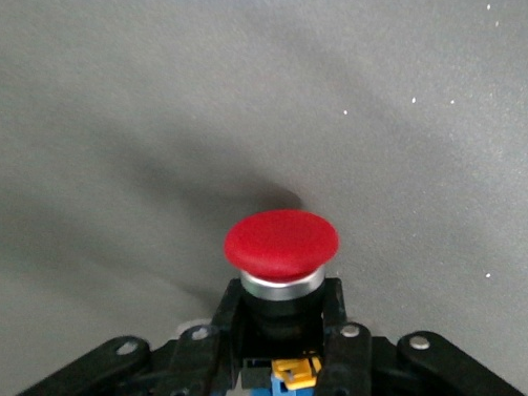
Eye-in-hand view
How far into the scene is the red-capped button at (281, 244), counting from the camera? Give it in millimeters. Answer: The red-capped button at (281, 244) is at a depth of 131 mm.
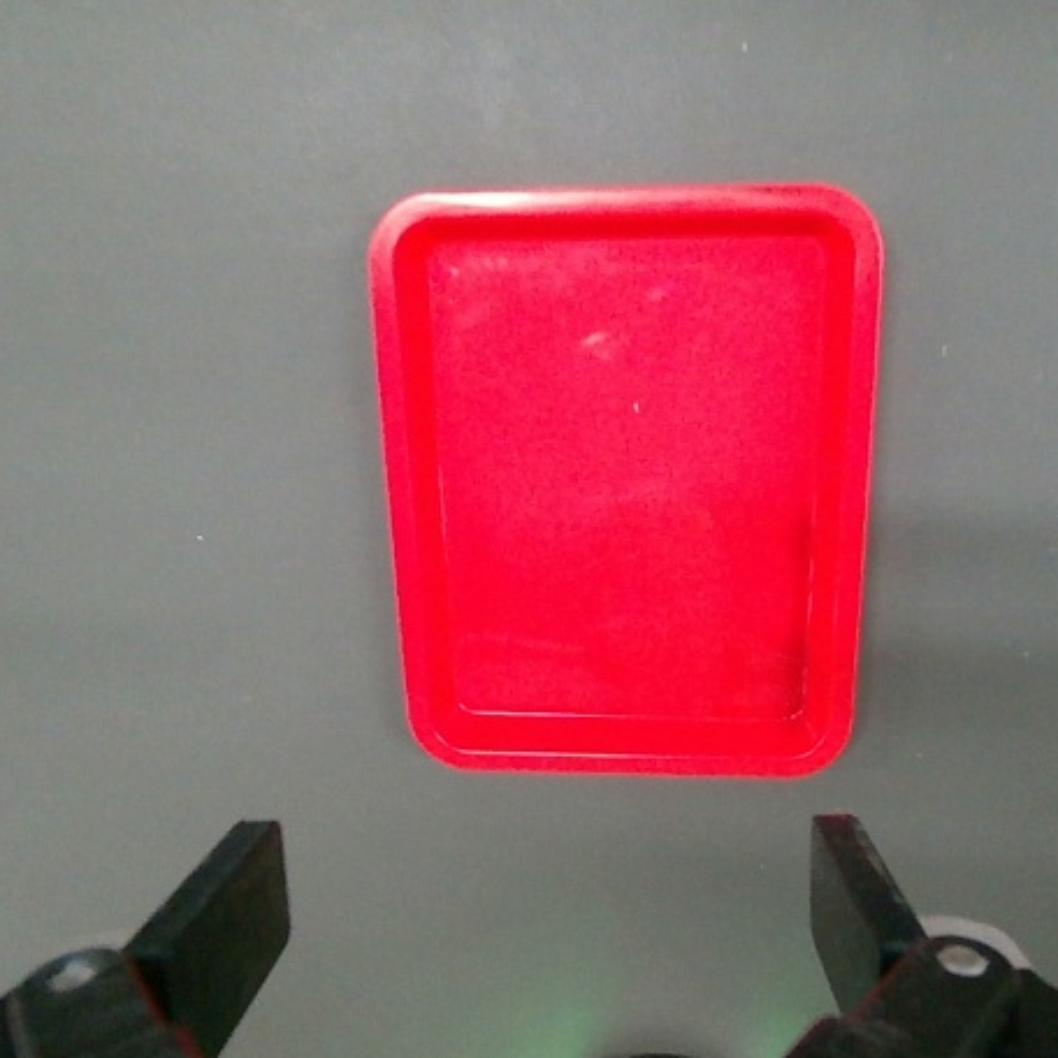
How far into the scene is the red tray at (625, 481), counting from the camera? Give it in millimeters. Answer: The red tray at (625, 481) is at a depth of 522 mm.
